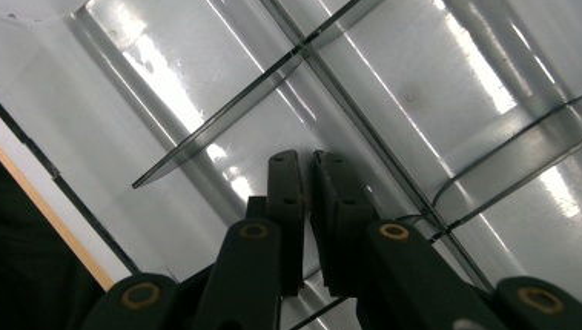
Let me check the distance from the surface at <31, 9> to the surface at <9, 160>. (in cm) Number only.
5.3

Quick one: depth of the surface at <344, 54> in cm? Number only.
10.2

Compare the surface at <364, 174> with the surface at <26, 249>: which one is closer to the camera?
surface at <364, 174>

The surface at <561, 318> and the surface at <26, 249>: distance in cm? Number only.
24.7

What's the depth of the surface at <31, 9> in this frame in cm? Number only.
10.5

